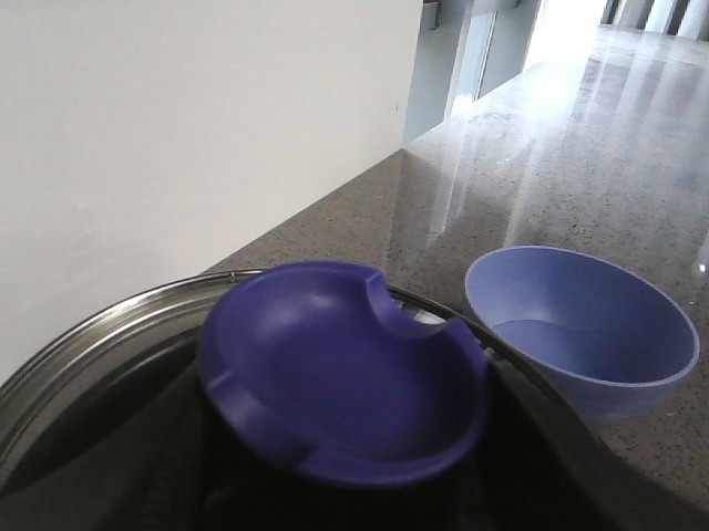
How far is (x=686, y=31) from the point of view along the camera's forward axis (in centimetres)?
200.0

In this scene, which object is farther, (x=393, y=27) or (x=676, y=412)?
(x=393, y=27)

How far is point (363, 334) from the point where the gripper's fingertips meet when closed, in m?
0.017

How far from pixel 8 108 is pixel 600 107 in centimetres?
100.4

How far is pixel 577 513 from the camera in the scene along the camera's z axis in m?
0.071

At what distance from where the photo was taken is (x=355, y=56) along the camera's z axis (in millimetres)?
561

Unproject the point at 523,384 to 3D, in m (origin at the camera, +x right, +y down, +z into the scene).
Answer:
(0.031, 0.026, 0.101)

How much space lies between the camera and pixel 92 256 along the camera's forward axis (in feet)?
1.170

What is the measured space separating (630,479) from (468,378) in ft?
0.140

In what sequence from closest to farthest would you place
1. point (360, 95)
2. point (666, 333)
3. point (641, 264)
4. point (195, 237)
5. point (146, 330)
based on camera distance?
1. point (146, 330)
2. point (666, 333)
3. point (195, 237)
4. point (641, 264)
5. point (360, 95)

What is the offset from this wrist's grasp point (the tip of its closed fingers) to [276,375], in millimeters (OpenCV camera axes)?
(-16, -5, -1)

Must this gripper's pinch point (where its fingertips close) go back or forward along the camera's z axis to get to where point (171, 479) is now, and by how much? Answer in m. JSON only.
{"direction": "back", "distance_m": 0.033}

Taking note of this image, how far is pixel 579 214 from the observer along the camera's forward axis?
64.0 centimetres

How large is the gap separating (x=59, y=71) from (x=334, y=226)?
301 mm

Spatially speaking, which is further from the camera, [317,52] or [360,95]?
[360,95]

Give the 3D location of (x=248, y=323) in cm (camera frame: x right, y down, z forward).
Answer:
(-2.3, 1.8, 12.0)

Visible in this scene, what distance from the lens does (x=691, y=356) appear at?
325 millimetres

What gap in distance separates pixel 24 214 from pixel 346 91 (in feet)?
1.137

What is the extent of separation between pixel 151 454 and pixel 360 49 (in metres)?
0.543

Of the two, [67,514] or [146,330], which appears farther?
[146,330]

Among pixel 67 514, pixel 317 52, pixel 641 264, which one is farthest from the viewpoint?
pixel 641 264

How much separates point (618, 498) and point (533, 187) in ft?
2.164

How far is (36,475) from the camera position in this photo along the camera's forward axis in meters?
0.143

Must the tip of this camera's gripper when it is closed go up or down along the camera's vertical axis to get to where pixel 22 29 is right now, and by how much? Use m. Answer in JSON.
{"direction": "up", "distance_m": 0.139}

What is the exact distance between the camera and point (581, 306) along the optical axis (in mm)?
431

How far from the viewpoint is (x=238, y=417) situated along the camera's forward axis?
0.320ft

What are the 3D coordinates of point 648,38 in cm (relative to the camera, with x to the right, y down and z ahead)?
(99.0, -69.4, 186.2)
